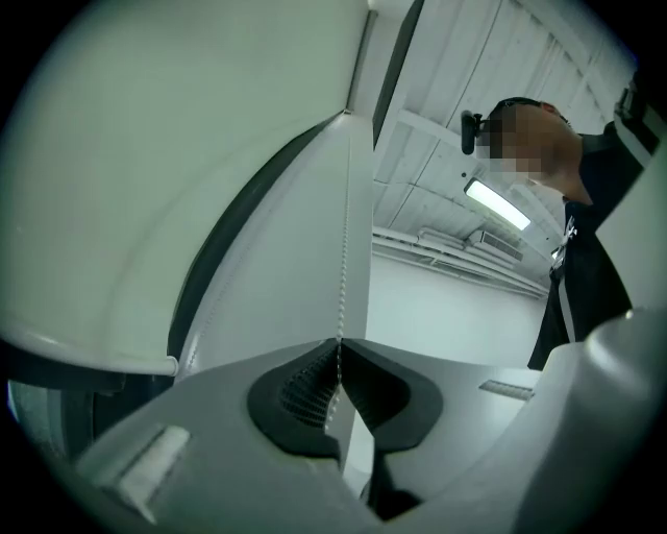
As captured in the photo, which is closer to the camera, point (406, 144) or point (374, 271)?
point (406, 144)

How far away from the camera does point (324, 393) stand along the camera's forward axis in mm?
84

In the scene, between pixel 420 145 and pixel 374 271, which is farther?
pixel 374 271

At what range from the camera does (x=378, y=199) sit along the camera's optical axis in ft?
5.820

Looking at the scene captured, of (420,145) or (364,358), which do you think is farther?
(420,145)

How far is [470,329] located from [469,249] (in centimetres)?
113.3

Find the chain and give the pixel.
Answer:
(345, 229)

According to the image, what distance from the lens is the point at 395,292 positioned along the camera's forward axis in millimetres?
1896

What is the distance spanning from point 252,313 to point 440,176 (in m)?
1.960

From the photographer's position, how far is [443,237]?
1.896 meters

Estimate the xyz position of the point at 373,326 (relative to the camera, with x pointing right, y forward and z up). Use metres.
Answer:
(0.436, 1.632, -0.688)

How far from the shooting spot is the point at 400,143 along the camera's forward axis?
1.196m

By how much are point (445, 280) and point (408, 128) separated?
6.818 feet

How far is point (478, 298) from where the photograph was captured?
2028 mm

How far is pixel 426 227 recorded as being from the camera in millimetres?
1931

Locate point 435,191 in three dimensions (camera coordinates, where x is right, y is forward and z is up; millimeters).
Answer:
(1138, 1502, 821)

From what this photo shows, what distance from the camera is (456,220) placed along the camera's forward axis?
1.717 metres

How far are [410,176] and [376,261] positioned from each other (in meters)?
1.122
